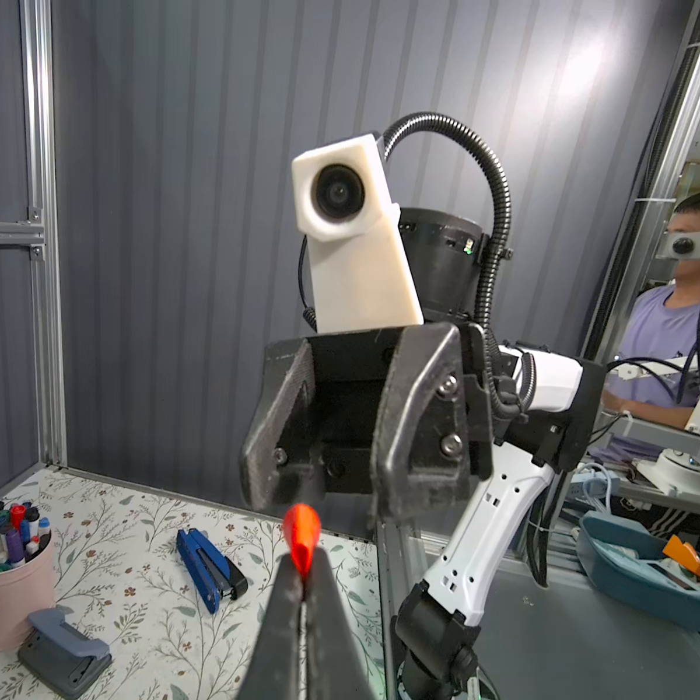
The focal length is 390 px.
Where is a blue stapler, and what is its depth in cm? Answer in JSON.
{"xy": [219, 579], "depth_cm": 60.9}
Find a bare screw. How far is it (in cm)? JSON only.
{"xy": [452, 443], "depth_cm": 13.7}
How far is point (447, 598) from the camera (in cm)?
45.0
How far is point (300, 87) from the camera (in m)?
0.64
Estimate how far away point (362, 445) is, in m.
0.17
